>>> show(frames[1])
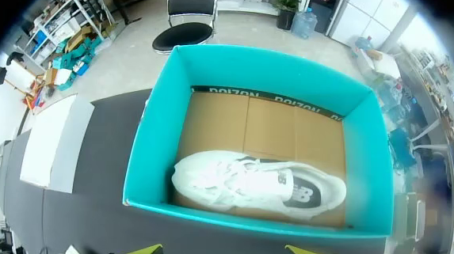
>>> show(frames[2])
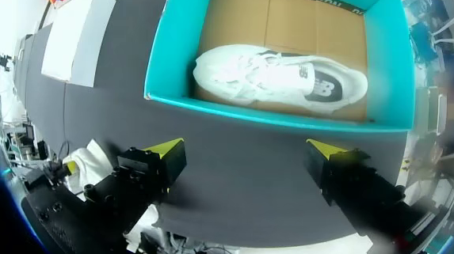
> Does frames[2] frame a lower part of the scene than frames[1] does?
yes
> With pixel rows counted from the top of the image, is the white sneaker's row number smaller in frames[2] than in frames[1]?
yes
